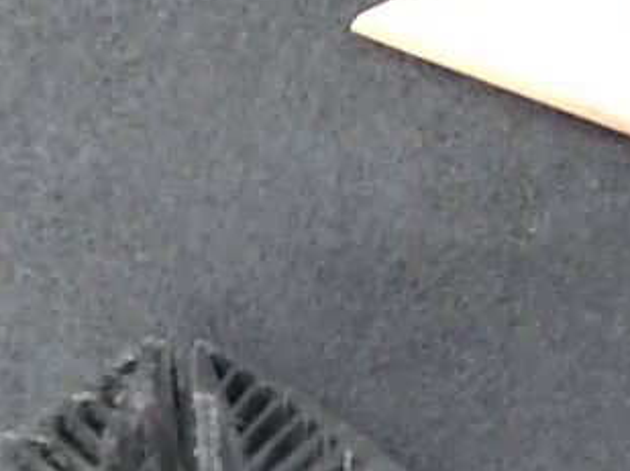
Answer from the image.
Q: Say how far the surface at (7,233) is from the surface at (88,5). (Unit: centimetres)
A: about 3.4 cm
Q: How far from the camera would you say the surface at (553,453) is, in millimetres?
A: about 137 mm
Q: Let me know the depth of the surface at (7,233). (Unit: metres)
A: about 0.127 m
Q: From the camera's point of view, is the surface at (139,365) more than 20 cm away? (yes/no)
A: no
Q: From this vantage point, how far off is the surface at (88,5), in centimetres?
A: about 12.6 cm
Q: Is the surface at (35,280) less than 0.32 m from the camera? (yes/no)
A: yes
